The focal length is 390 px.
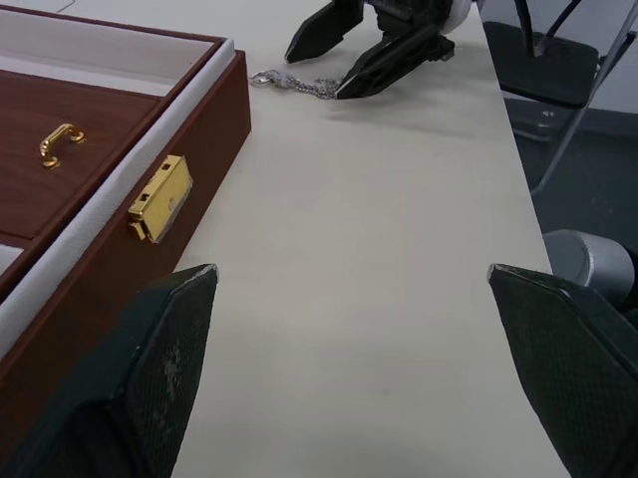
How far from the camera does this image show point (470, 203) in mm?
222

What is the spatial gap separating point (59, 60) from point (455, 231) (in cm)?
25.0

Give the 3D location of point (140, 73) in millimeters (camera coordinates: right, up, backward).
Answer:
(-105, 94, -226)

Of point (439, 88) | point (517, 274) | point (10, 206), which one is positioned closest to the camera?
point (517, 274)

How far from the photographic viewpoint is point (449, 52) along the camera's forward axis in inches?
11.09

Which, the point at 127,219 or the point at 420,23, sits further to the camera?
the point at 420,23

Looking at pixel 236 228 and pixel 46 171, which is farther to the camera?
pixel 236 228

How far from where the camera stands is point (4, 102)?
0.157 metres

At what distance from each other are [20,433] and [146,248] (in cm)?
6.9

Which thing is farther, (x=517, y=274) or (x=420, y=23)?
(x=420, y=23)

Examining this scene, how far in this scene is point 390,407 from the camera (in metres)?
0.145

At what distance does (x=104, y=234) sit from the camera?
0.416ft

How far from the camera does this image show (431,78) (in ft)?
1.034

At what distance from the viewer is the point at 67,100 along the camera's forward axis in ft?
0.523

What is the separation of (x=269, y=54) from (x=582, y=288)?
318 millimetres

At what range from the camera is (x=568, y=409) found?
0.070 m

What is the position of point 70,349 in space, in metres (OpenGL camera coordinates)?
(-0.076, -0.034, -0.118)

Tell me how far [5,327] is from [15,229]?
31 millimetres

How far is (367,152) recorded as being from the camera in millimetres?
247

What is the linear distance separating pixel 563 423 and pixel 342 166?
0.186m

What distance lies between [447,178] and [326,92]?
114 millimetres

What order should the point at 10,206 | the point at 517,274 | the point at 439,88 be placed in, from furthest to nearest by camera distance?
the point at 439,88
the point at 10,206
the point at 517,274

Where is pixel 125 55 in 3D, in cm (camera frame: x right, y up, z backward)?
(-11.0, 10.2, -21.9)
